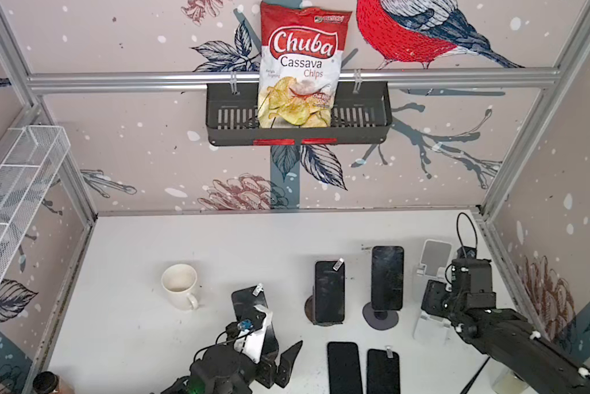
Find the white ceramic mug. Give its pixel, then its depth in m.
(179, 280), 1.002 m
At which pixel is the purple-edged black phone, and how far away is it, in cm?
(329, 284), 95.7 cm
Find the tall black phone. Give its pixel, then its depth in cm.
(387, 285), 94.3 cm
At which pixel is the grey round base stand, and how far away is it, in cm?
(382, 319), 100.4 cm
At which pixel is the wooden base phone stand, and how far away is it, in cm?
(308, 305), 102.1 cm
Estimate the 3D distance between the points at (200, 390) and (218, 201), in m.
0.745
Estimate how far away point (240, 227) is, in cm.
124.8
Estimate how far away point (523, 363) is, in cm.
56.4
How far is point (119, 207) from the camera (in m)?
1.261
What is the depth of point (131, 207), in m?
1.261
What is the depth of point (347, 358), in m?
0.937
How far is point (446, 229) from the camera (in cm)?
121.5
